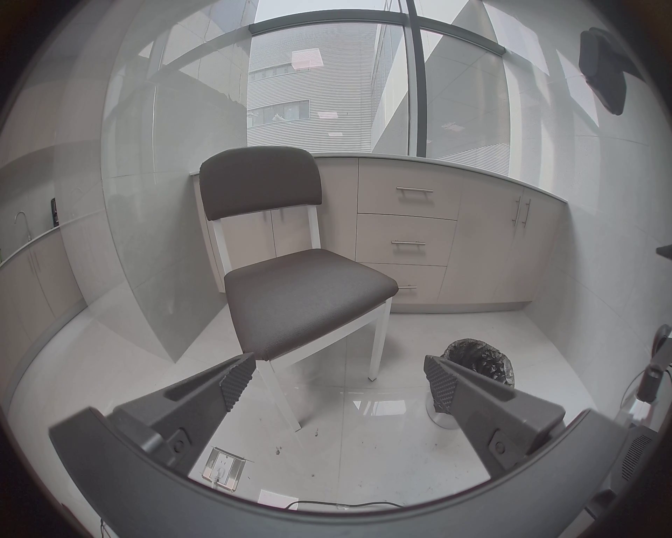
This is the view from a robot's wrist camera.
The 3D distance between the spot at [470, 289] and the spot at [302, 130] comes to 139 centimetres.
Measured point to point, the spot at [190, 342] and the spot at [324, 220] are 89 centimetres apart.
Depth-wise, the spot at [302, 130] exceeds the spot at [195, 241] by 22 centimetres.
